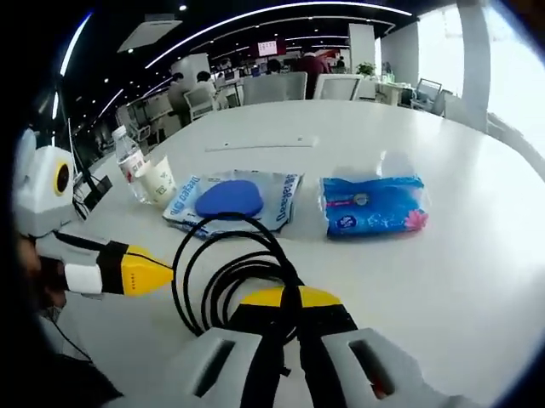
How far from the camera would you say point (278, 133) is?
1.534 feet

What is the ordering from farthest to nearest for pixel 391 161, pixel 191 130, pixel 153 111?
pixel 153 111
pixel 191 130
pixel 391 161

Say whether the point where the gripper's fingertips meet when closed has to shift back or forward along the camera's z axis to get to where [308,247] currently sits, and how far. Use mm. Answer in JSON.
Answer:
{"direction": "forward", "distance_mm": 73}

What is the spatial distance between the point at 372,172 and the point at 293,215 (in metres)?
0.17

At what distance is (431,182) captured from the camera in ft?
0.85

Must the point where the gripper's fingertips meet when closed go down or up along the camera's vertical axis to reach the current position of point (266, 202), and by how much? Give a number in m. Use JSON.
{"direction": "up", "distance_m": 0.062}

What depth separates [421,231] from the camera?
192 millimetres

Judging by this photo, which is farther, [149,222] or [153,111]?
[153,111]

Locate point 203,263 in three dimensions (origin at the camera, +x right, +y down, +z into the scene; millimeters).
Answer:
(-103, 70, 201)

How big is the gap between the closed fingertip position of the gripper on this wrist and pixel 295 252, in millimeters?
70

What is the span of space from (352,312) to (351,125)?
0.49 metres

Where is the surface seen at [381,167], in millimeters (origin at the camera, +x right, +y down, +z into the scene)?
(179, -76, 301)

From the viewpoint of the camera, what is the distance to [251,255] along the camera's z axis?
19.4 centimetres

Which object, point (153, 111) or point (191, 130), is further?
point (153, 111)

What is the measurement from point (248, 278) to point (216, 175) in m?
0.22

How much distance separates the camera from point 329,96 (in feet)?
2.92

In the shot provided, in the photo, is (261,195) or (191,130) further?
(191,130)

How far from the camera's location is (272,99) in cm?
97.7

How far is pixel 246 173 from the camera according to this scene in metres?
0.31

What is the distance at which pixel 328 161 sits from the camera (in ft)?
1.08

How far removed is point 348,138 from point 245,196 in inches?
11.78

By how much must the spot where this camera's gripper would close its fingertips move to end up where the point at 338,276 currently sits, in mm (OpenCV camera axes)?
(42, 16, 43)

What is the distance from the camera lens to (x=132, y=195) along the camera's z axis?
0.36 meters

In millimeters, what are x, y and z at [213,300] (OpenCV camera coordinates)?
(-75, 95, 156)

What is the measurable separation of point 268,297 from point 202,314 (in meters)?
0.10

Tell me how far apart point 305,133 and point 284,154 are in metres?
0.12

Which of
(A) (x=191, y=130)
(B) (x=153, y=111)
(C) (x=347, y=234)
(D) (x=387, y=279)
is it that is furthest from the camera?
(B) (x=153, y=111)
